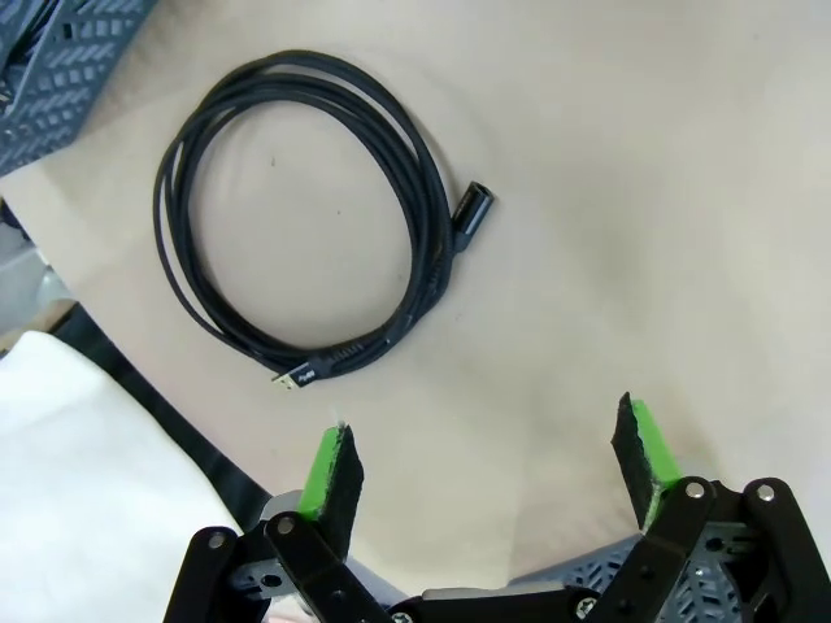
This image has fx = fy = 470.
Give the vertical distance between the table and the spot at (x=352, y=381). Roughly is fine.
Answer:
0 cm
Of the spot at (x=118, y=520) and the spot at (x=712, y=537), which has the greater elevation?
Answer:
The spot at (x=712, y=537)
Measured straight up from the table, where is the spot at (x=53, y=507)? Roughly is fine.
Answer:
12 cm
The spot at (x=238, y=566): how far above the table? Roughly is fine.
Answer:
18 cm
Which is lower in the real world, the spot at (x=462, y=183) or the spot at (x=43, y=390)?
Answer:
The spot at (x=462, y=183)
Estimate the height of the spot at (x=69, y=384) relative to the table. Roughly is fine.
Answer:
4 cm
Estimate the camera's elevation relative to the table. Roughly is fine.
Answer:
22 cm
